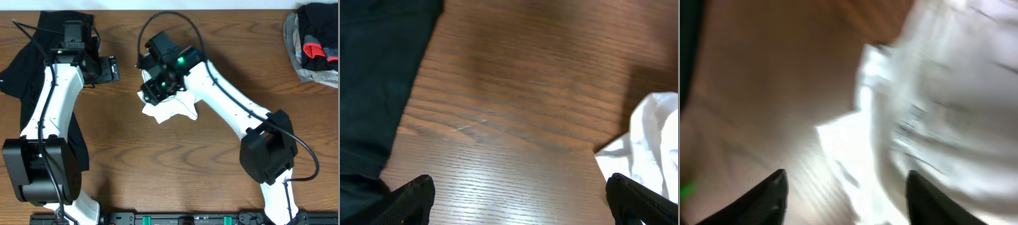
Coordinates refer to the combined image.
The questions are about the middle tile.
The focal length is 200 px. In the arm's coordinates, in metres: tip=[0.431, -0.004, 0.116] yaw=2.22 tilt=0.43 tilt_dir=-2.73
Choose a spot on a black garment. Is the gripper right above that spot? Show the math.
Black garment: pixel (362, 81)
Where the gripper would land: (507, 139)
Gap right in the image ≈ -0.141 m
Gap up in the image ≈ 0.058 m
Image right, in the arm's axes = (cos(yaw), sin(yaw)) = (cos(2.22), sin(2.22)) = (-0.605, 0.797)
Image up, in the arm's axes = (-sin(yaw), cos(yaw)) = (-0.797, -0.605)
Move = gap right × image right + gap up × image up = -0.141 × (-0.605, 0.797) + 0.058 × (-0.797, -0.605) = (0.039, -0.147) m
New position = tip + move = (0.431, -0.004) + (0.039, -0.147) = (0.470, -0.151) m
Length of the move = √(0.039² + (-0.147)²) = 0.152 m
Lined up (within 0.02 m)? 0.152 ≥ 0.02, so no
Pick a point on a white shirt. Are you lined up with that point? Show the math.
White shirt: pixel (676, 150)
Where the gripper would land: (507, 139)
Gap right in the image ≈ 0.154 m
Gap up in the image ≈ -0.002 m
Image right, in the arm's axes = (cos(yaw), sin(yaw)) = (cos(2.22), sin(2.22)) = (-0.605, 0.797)
Image up, in the arm's axes = (-sin(yaw), cos(yaw)) = (-0.797, -0.605)
Move = gap right × image right + gap up × image up = 0.154 × (-0.605, 0.797) + (-0.002) × (-0.797, -0.605) = (-0.092, 0.124) m
New position = tip + move = (0.431, -0.004) + (-0.092, 0.124) = (0.339, 0.120) m
Length of the move = √((-0.092)² + 0.124²) = 0.154 m
Lined up (within 0.02 m)? 0.154 ≥ 0.02, so no
